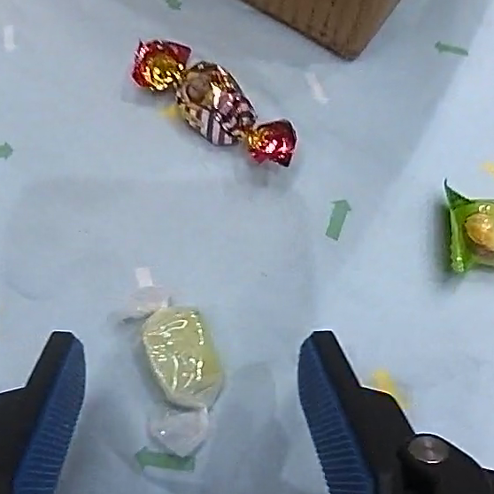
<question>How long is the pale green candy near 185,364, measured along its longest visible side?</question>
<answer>0.028 meters.</answer>
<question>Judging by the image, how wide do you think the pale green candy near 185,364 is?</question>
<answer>0.017 meters.</answer>
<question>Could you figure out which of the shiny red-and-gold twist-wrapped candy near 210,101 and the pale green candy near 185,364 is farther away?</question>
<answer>The shiny red-and-gold twist-wrapped candy.</answer>
